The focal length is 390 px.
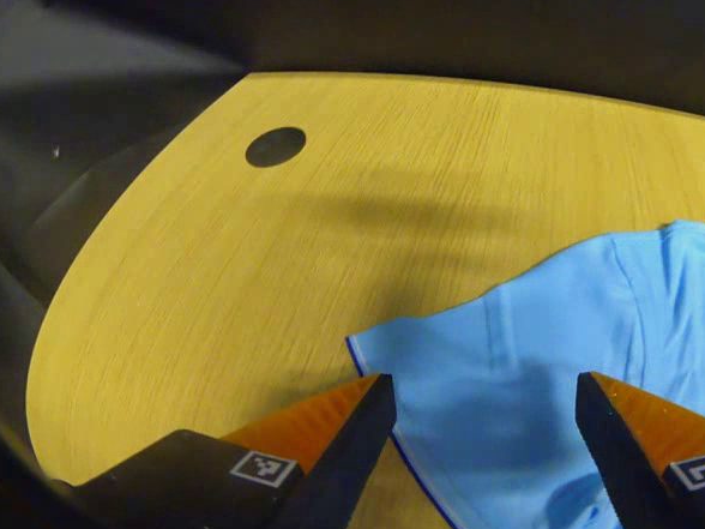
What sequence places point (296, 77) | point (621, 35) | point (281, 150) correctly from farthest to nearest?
point (296, 77)
point (281, 150)
point (621, 35)

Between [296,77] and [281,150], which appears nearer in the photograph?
[281,150]

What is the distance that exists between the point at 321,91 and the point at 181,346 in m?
0.280

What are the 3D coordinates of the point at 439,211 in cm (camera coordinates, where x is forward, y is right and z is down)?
(23.2, 5.4, -3.7)

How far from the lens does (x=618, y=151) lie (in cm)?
22.4

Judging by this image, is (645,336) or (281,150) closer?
(645,336)

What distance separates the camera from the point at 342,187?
0.858 feet

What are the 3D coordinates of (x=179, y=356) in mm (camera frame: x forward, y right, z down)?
(212, -110, 65)

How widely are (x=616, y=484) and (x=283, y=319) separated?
17.9 cm

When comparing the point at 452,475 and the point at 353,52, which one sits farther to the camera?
the point at 353,52

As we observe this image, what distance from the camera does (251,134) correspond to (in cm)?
32.5

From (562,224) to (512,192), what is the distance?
4.2cm

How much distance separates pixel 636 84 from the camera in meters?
0.219

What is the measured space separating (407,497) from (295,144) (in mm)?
283

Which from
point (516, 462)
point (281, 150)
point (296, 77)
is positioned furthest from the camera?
point (296, 77)

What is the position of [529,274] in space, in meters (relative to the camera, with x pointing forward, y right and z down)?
(0.193, 0.095, 0.008)

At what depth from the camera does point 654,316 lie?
15.6cm

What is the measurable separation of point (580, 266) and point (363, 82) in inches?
10.97

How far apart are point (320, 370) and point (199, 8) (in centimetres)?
37.6

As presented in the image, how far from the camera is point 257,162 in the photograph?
29.9cm

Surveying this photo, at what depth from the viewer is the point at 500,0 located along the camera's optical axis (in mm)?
195

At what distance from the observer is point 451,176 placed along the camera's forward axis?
24.6 centimetres

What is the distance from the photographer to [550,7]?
0.183 metres
